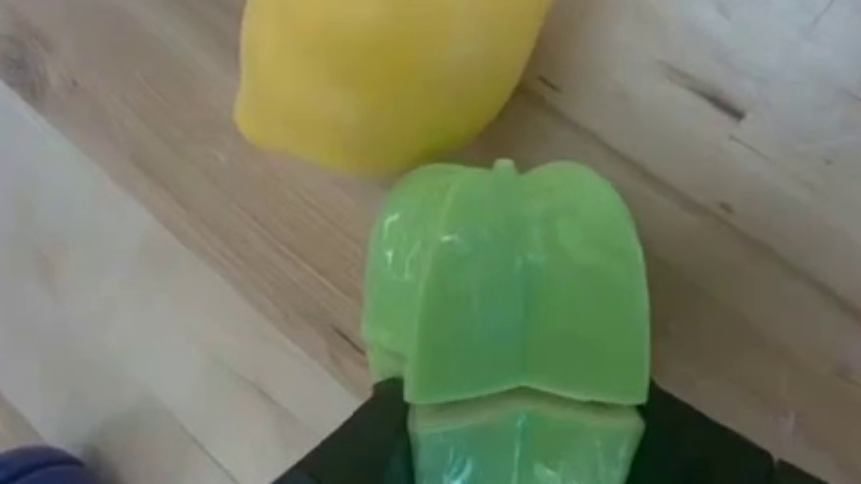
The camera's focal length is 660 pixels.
Question: Please give the horizontal and the vertical move that line up the jaws with the small yellow toy lemon located at (x=398, y=7). Report lengths in centimetres.
Answer: 1.9 centimetres to the left and 6.1 centimetres up to line up with the small yellow toy lemon located at (x=398, y=7).

Question: Tell me how to nudge the arm so it's aiming right at the green toy vegetable located at (x=505, y=277). Report lengths in centimetres.
Answer: I'd say 0.4 centimetres to the left and 2.7 centimetres up.

